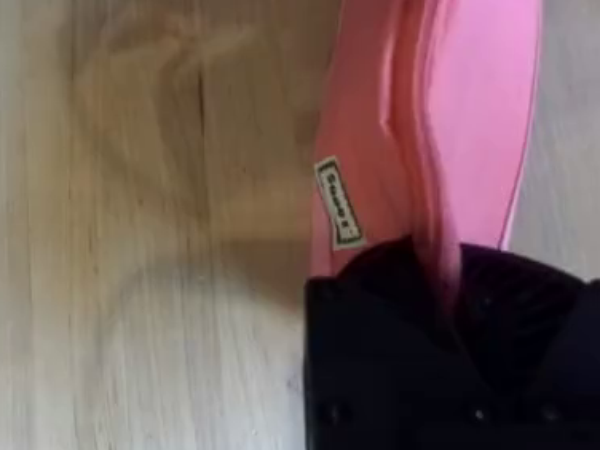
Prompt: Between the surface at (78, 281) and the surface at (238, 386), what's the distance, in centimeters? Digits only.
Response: 9.3

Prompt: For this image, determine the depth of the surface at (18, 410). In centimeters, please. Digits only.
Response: 27.5

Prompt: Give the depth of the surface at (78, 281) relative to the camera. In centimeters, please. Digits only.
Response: 28.2

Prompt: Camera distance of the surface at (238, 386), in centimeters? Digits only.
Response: 26.7

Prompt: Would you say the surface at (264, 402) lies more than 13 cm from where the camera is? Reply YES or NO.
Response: YES

